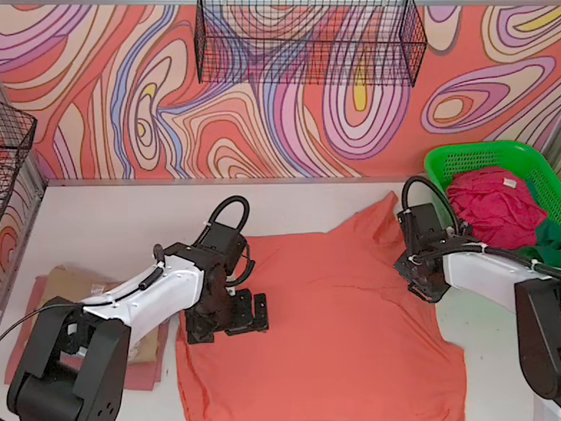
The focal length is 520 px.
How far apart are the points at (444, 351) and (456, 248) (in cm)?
28.1
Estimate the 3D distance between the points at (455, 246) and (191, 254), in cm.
37.7
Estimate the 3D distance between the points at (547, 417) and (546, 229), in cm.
60.8
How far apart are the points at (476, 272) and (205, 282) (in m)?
0.36
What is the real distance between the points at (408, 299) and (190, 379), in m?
0.44
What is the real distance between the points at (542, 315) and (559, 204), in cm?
65.2
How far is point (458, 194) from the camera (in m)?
1.12
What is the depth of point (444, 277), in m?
0.76
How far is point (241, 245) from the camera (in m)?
0.82
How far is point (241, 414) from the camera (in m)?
0.88
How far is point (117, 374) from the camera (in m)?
0.52
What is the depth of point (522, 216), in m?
1.10
